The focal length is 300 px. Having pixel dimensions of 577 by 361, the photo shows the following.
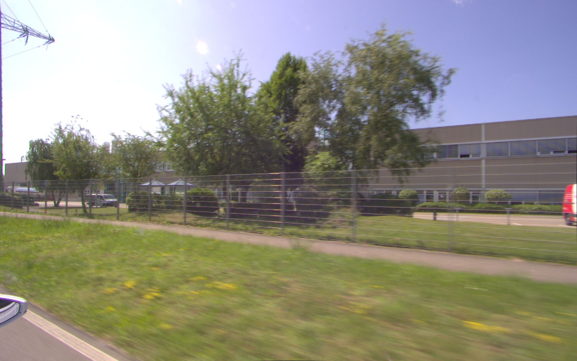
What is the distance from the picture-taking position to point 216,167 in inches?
568

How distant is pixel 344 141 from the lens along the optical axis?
562 inches

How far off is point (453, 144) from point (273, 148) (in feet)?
99.5

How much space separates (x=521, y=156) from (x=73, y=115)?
2237 inches

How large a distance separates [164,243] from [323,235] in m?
4.83

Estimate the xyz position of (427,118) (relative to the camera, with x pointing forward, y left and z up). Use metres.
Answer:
(13.53, -6.34, 2.96)

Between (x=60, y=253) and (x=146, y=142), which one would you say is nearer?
(x=60, y=253)

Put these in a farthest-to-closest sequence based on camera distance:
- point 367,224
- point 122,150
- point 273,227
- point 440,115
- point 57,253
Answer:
point 122,150 → point 440,115 → point 273,227 → point 367,224 → point 57,253

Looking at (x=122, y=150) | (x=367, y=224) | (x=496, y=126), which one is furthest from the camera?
(x=496, y=126)

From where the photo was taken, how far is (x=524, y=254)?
6747mm

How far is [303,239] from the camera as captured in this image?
926 cm

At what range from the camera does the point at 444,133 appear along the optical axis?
36645 mm

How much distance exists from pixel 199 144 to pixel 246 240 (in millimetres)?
7261

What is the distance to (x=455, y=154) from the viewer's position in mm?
40677

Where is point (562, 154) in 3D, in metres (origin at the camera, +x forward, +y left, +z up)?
(31.56, -29.27, 3.24)

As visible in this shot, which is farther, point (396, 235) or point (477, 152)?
point (477, 152)

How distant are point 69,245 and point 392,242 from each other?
879 cm

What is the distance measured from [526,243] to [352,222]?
4.87 metres

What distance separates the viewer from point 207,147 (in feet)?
45.5

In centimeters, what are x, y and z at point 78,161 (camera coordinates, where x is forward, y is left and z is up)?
(1921, 1366, 151)

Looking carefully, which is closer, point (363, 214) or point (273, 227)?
point (273, 227)

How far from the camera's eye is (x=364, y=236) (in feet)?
29.9

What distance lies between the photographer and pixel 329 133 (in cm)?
1455
